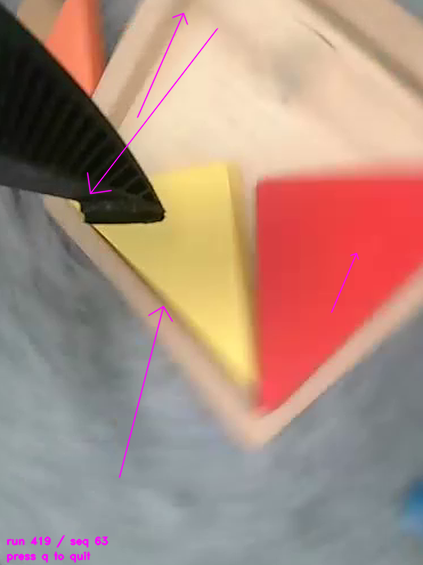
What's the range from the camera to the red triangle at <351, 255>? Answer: Approx. 6.0in
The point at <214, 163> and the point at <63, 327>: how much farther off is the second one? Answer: Approx. 3.2in
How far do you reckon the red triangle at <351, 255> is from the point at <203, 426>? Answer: Approx. 4.1in
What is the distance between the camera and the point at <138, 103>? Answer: Approx. 7.3in
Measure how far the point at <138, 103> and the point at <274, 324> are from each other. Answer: Approx. 3.7in
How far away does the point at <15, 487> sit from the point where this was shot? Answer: Approx. 12.1in
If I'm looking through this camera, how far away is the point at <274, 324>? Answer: Approx. 6.8in
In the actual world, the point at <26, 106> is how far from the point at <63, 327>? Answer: Approx. 7.1in
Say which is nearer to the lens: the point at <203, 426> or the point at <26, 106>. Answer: The point at <26, 106>
